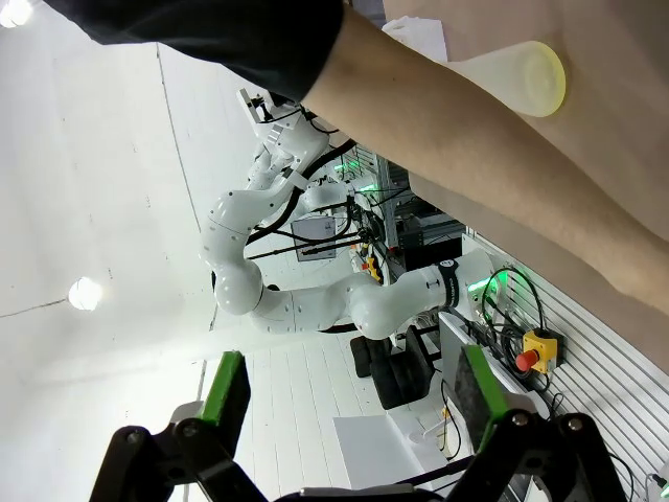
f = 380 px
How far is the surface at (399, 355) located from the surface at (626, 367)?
2.62 m.
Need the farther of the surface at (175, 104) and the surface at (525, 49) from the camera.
The surface at (175, 104).
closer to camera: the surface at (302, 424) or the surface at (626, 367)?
The surface at (626, 367).
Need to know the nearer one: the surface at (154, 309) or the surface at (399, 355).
The surface at (399, 355).
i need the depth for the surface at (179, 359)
3.82 m.
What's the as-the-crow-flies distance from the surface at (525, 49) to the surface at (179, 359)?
4.18 m.
